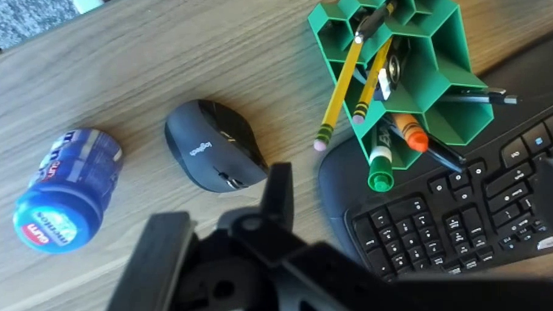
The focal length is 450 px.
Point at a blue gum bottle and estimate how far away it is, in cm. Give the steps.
Location: (68, 185)
Edge pixels: (36, 250), (107, 134)
Span in pixels = √((107 − 36)² + (250 − 134)²) = 136 px
True span ≈ 10.5 cm
Distance from the camera = focal length × true span ÷ span in pixels = 450 × 10.5 ÷ 136 = 34.7 cm
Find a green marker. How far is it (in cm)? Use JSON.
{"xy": [381, 179], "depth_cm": 31.9}
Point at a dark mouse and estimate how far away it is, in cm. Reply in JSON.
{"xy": [202, 146], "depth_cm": 37.5}
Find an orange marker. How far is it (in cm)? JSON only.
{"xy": [412, 134], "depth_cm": 31.1}
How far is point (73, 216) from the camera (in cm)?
31.1
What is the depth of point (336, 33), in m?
0.361
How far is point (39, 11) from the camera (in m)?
1.023
